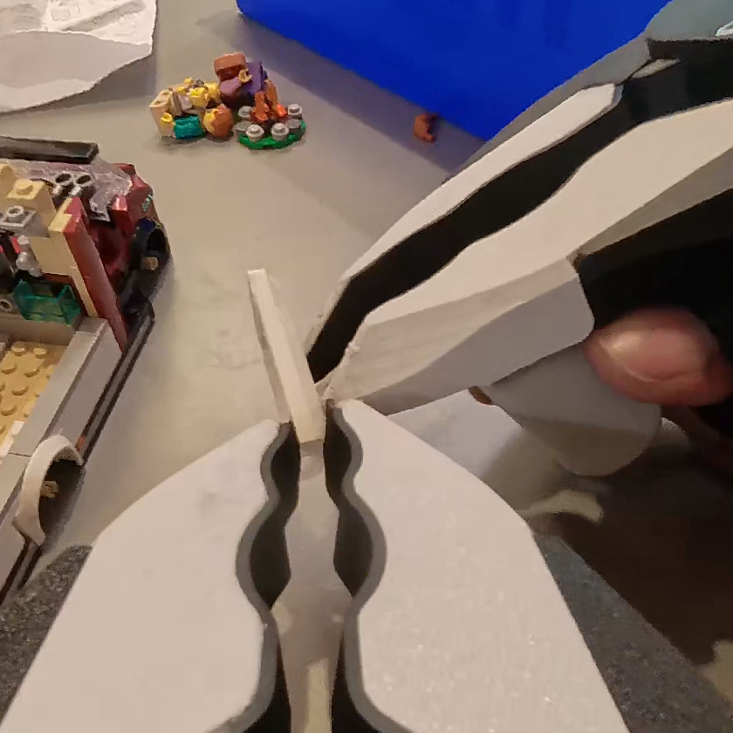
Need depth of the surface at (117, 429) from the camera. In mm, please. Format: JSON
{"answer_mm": 227}
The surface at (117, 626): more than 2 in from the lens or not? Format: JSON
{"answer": true}
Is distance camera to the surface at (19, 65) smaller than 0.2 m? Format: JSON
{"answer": false}
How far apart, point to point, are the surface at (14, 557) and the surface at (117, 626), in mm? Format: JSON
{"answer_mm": 128}
